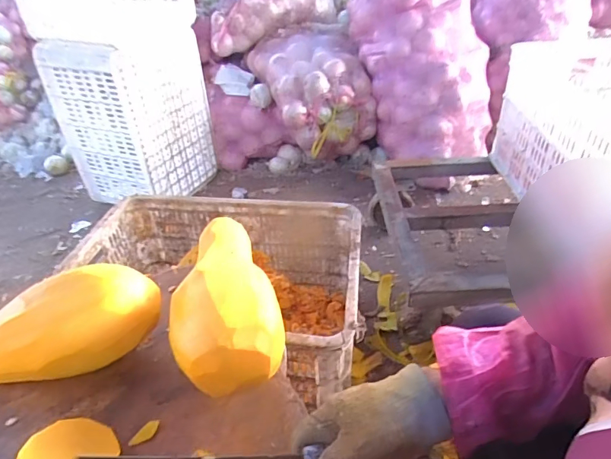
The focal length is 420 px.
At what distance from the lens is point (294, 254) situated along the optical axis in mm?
937

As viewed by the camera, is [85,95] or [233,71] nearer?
[85,95]

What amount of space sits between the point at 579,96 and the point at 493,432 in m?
1.006

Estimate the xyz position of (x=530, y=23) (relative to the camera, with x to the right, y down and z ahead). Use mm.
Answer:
(703, -646, 1326)

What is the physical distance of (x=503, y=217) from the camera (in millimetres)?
970

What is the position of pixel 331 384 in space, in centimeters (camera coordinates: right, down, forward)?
(4.1, 24.3, 66.3)

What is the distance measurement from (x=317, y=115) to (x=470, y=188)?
0.539 metres

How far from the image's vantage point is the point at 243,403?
0.488 m

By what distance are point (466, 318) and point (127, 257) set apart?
28.71 inches

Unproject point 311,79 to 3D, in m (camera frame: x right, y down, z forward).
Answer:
(0.020, -0.468, 1.320)

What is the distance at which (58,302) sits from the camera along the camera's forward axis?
463 mm

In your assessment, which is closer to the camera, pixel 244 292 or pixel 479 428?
pixel 479 428

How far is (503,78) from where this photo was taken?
1.329 meters

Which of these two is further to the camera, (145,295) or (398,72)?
(398,72)

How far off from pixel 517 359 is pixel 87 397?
464mm

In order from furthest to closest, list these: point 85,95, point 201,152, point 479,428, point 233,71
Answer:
1. point 233,71
2. point 201,152
3. point 85,95
4. point 479,428

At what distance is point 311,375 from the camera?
666mm

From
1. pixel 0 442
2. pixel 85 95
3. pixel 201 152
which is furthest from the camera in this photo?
pixel 201 152

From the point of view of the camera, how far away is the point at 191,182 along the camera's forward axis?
1.407 metres

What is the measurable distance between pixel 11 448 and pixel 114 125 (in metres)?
0.919

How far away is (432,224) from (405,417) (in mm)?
683

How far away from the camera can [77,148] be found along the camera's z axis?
1.280 metres

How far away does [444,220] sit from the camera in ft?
3.134
